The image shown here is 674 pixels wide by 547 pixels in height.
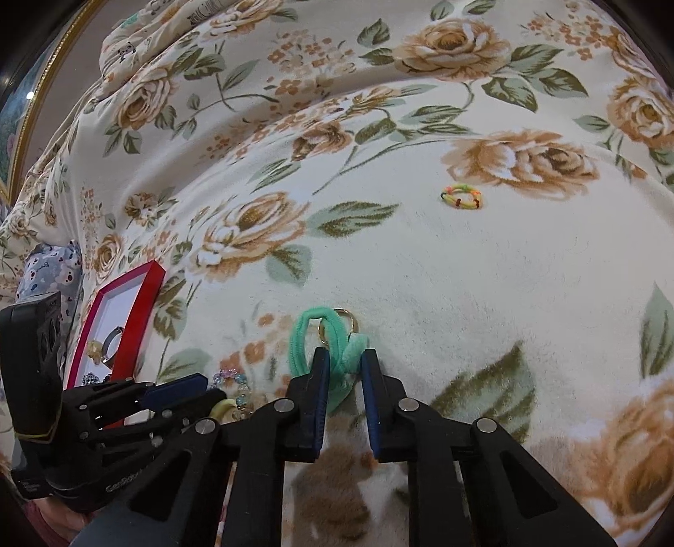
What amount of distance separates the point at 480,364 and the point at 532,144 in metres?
0.219

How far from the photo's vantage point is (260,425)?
2.64 inches

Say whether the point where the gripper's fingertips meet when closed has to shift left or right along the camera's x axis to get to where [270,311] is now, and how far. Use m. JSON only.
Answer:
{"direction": "left", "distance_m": 0.051}

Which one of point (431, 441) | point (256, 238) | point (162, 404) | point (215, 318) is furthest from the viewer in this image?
point (256, 238)

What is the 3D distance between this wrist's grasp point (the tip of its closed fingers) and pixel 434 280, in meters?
0.066

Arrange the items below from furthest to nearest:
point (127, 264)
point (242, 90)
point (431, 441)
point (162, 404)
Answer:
point (127, 264) > point (242, 90) > point (162, 404) > point (431, 441)

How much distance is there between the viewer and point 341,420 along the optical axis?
118 millimetres

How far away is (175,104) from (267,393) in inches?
20.68

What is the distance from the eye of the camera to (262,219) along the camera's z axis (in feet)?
0.804

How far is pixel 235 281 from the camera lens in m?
0.210

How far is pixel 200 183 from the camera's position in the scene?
0.394 metres

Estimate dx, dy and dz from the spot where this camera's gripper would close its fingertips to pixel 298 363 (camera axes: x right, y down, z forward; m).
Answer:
(-0.024, 0.003, 0.004)

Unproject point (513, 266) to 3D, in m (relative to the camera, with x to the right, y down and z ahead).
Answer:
(0.097, -0.012, 0.123)

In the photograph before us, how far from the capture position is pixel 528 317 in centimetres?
10.6

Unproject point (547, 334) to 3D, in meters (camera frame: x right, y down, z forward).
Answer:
(0.101, 0.023, 0.096)

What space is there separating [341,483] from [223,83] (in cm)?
54.2

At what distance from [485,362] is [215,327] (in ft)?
0.628

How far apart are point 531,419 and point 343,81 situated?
45.3 cm

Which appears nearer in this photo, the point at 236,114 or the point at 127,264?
the point at 236,114

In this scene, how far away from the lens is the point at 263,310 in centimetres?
17.9

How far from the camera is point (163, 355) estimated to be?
0.207 metres

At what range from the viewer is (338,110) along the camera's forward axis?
1.052 feet

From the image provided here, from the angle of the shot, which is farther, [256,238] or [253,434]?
[256,238]

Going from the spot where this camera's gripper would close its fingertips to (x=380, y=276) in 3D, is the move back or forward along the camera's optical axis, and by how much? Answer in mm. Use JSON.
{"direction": "forward", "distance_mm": 27}

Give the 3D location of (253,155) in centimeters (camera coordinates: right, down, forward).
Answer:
(-13.6, -20.5, 34.7)

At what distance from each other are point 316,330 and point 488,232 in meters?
0.124

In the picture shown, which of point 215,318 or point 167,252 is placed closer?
point 215,318
